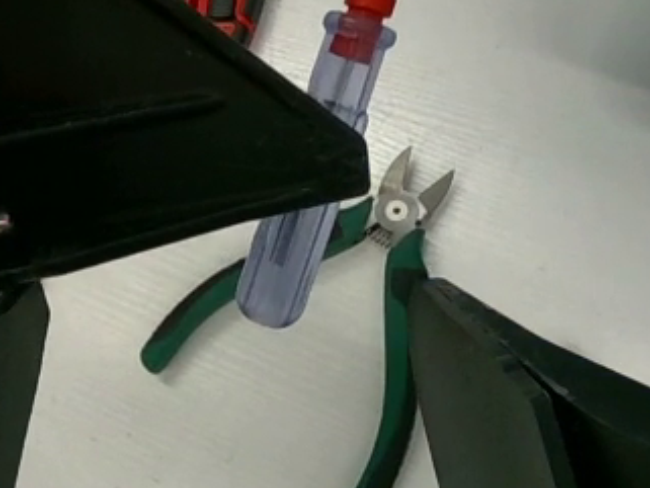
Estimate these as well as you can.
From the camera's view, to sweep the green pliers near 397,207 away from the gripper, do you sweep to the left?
no
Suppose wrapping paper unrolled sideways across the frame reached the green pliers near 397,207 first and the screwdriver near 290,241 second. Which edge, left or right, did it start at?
right
